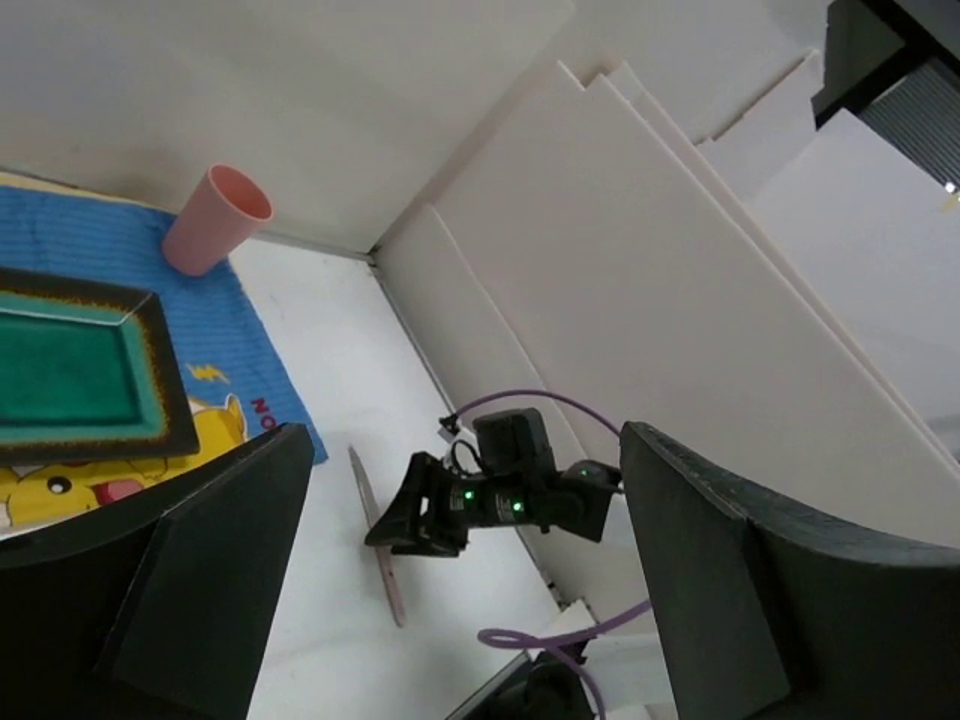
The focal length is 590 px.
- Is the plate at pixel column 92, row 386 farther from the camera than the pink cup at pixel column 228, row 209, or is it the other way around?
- the pink cup
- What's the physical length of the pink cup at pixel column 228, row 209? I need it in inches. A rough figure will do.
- approximately 6 inches
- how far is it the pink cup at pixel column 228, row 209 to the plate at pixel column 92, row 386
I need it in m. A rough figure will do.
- approximately 0.24 meters
